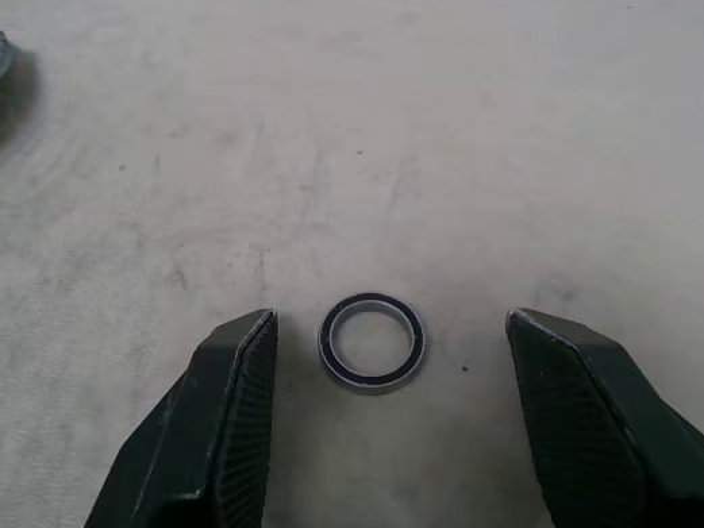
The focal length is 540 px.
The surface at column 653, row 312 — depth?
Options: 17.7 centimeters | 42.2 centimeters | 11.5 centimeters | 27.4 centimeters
11.5 centimeters

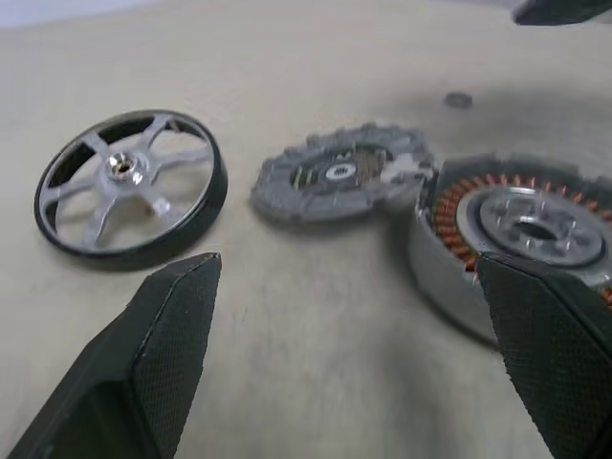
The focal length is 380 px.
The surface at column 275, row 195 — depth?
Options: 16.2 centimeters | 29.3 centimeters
16.2 centimeters

